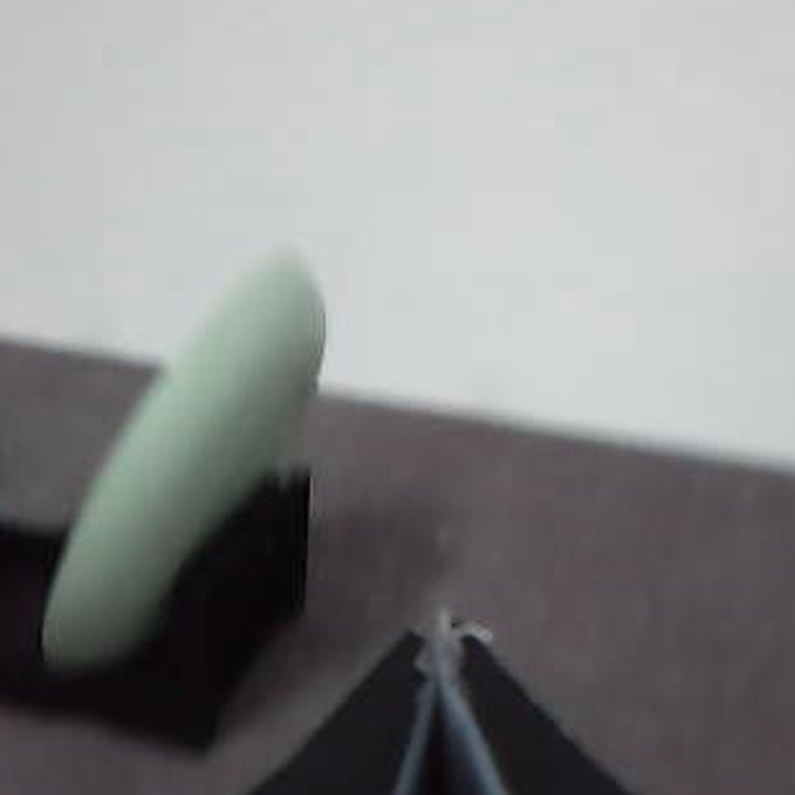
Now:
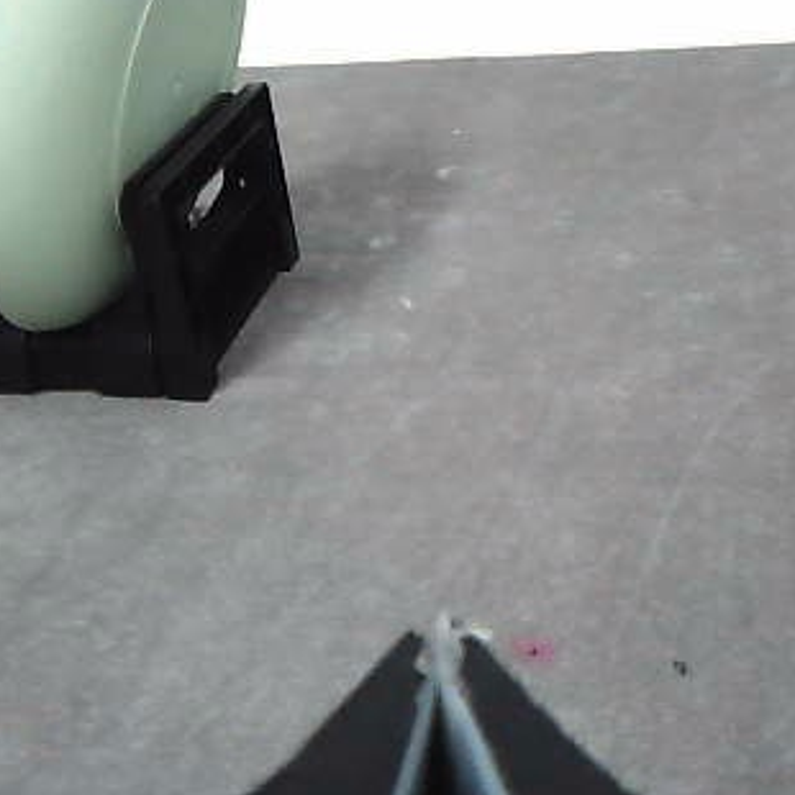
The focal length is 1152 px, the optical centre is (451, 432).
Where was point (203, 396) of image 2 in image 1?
[201, 744]
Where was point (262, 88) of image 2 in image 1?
[305, 472]
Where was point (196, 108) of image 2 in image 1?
[246, 489]
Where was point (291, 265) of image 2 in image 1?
[297, 615]
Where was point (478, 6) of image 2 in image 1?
[495, 376]
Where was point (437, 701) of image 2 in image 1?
on the gripper
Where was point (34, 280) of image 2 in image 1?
[84, 640]
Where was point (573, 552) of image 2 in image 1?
out of view
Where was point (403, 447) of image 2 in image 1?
out of view
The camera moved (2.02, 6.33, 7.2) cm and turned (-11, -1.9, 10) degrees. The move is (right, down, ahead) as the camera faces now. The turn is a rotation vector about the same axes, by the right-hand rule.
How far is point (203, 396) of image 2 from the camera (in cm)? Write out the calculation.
Match in image 1: (201, 744)
Lens distortion: small
With the camera's turn undone = (201, 744) rotated by (11, 1.9, -10) degrees = (285, 549)
Shift in y = 549 - 396 = 153 px
Pixels from centre = 549 - 432 = 117 px
Depth = (focal length * move down - pixels from centre * move ahead) / shift = (1152 * 6.33 - 117 * 7.2) / 153 = (7292.16 - 842.4) / 153 = 6449.76 / 153 = 42.2 cm
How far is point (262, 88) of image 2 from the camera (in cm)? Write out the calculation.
Match in image 1: (305, 472)
Lens distortion: small
With the camera's turn undone = (305, 472) rotated by (11, 1.9, -10) degrees = (332, 272)
Shift in y = 272 - 88 = 184 px
Pixels from centre = 272 - 432 = -160 px
Depth = (focal length * move down - pixels from centre * move ahead) / shift = (1152 * 6.33 - (-160) * 7.2) / 184 = (7292.16 - (-1152)) / 184 = 8444.16 / 184 = 45.9 cm
